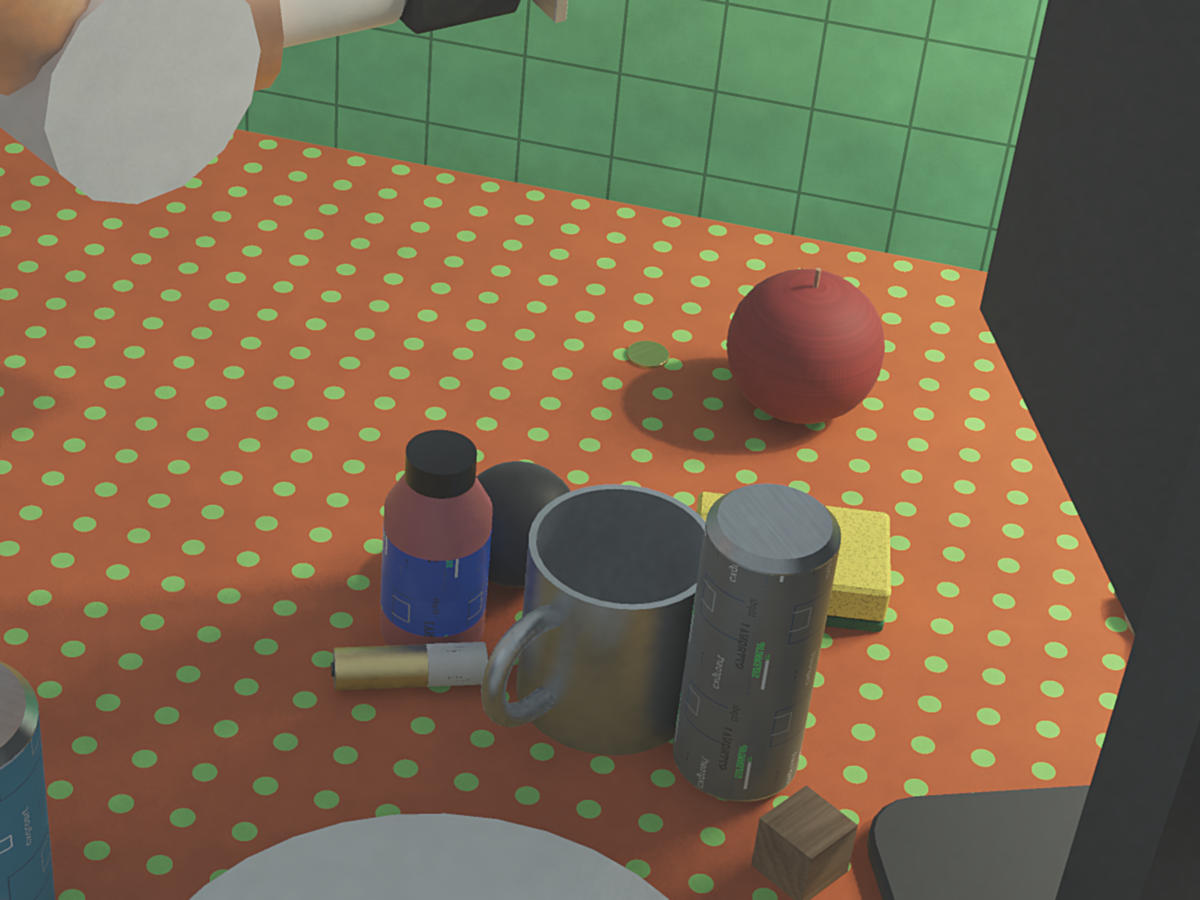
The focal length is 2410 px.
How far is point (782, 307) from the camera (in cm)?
116.4
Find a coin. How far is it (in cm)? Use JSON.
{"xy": [647, 354], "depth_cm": 123.6}
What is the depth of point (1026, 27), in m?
1.327
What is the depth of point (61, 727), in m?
1.001
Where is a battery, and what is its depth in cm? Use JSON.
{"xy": [408, 666], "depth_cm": 102.4}
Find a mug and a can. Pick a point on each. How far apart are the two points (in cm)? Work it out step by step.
Mug: at (592, 645), depth: about 97.7 cm
Can: at (755, 640), depth: about 93.9 cm
Difference across the image: about 6.4 cm
Depth difference = 97.7 - 93.9 = 3.8 cm
Straight-line distance = sqrt(difference across the image^2 + depth difference^2) = sqrt(6.4^2 + 3.8^2) = 7.4 cm
